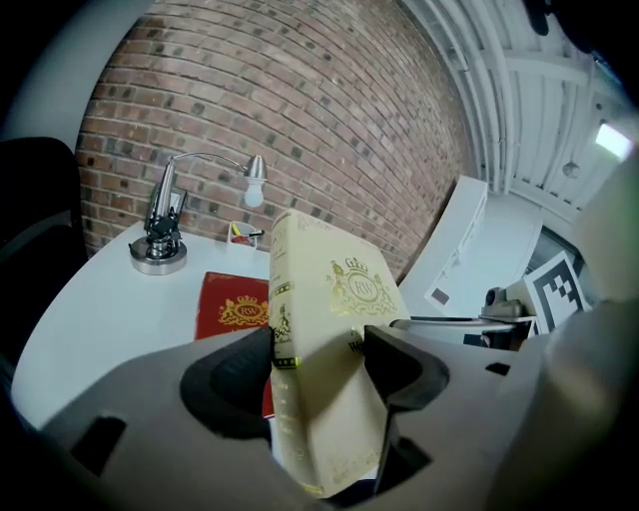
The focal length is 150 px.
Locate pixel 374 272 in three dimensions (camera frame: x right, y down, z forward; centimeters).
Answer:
(5.3, 1.7, 13.7)

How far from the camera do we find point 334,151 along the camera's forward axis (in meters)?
0.522

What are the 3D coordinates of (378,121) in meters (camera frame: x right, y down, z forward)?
(0.268, -0.600, 0.517)

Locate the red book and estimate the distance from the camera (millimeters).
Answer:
[231,312], 221 millimeters

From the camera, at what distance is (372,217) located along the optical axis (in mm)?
792

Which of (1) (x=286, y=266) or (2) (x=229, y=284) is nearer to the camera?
(1) (x=286, y=266)

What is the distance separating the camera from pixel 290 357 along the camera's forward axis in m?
0.072

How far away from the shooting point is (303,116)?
40.7cm

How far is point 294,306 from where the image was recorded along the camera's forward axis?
8.6 centimetres

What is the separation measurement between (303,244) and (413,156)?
99.7 cm

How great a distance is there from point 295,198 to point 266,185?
119mm

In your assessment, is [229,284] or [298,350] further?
[229,284]

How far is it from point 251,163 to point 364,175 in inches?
20.54

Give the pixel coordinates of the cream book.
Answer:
[319, 339]

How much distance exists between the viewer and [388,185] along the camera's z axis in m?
0.730

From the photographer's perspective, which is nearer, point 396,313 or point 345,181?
point 396,313

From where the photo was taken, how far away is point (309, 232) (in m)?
0.120

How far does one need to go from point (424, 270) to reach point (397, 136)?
106.0 cm

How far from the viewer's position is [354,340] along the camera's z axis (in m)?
0.094
